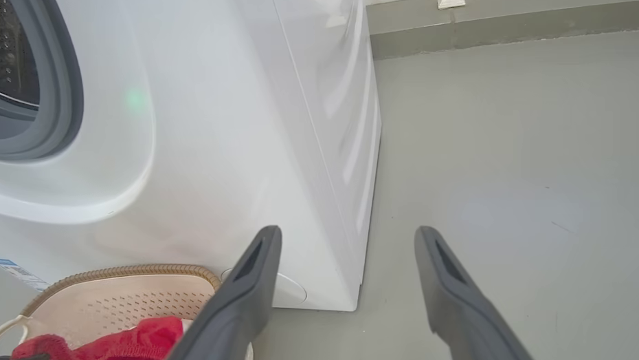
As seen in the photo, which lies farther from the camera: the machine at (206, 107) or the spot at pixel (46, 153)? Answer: the spot at pixel (46, 153)
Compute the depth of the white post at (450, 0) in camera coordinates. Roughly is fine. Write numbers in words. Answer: seven hundred eighty-six millimetres
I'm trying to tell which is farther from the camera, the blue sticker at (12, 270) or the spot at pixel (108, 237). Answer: the blue sticker at (12, 270)
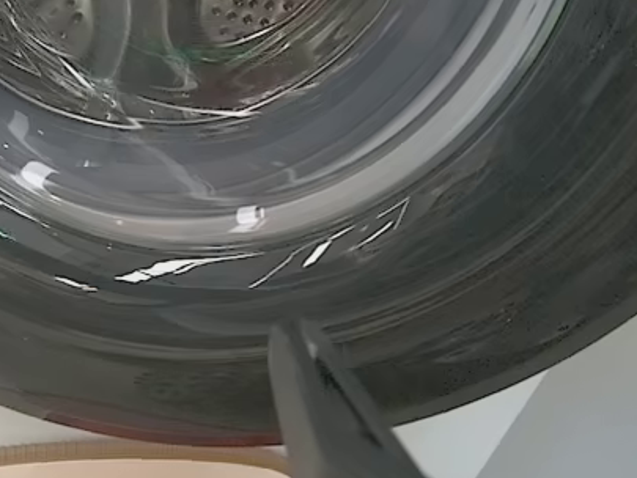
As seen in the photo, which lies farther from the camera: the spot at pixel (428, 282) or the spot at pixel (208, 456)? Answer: the spot at pixel (208, 456)
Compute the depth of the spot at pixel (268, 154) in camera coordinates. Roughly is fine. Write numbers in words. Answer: three hundred eighty-five millimetres
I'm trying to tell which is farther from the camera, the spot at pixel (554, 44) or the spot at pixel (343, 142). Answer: the spot at pixel (343, 142)
